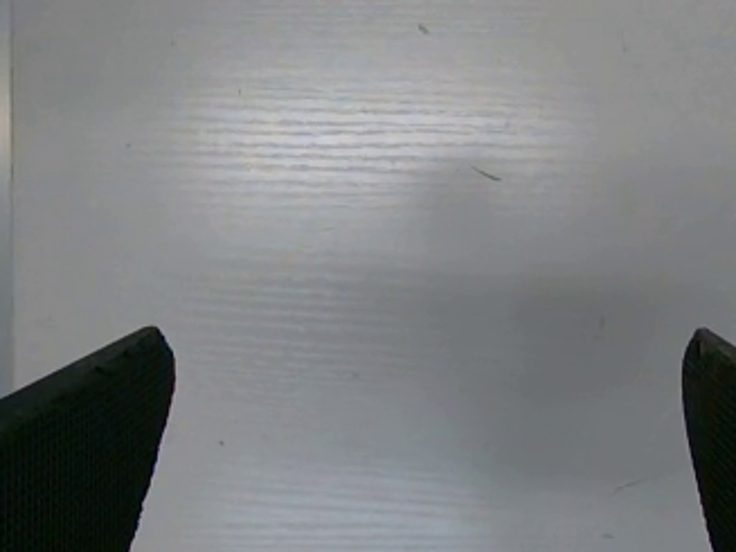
- Which would the camera see as farther away: the point at (440, 294) or the point at (129, 490)?
[A] the point at (129, 490) [B] the point at (440, 294)
- [B] the point at (440, 294)
- What is the distance between the camera and the point at (259, 336)?
[A] 58.5 centimeters [B] 33.3 centimeters
- [B] 33.3 centimeters
- What's the camera depth reading for the point at (284, 242)?
[A] 19.8 centimeters [B] 32.9 centimeters
- [B] 32.9 centimeters
- What's the z-distance of the point at (444, 300) from the camera?
[A] 20.8 centimeters [B] 32.6 centimeters [C] 13.3 centimeters
- [B] 32.6 centimeters
- Please tell me the depth of the point at (622, 393) as seen from the camera.
[A] 70.5 centimeters [B] 6.8 centimeters [C] 32.3 centimeters [D] 14.8 centimeters
- [C] 32.3 centimeters
- What's the depth to the point at (676, 120)?
[A] 31.1 centimeters [B] 44.8 centimeters
- [A] 31.1 centimeters
